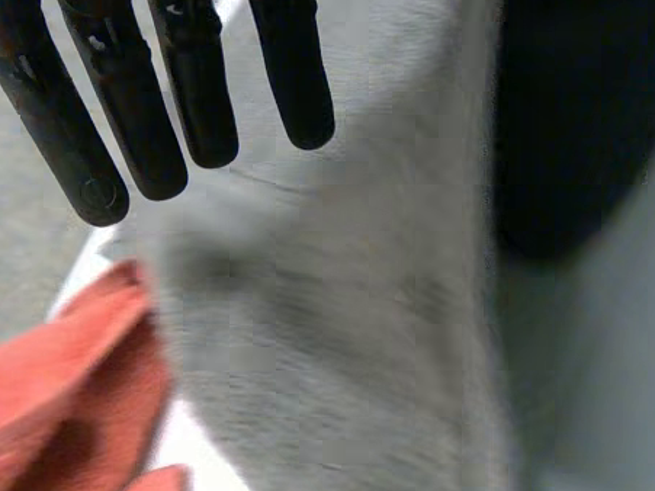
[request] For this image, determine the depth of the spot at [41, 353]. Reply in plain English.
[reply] Approximately 0.202 m.
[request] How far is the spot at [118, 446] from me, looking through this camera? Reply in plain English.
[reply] The spot at [118, 446] sits about 0.201 m away.
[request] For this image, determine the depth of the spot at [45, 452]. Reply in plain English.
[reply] The spot at [45, 452] sits about 0.192 m away.
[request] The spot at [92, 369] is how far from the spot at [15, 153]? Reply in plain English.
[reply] Approximately 0.415 m.
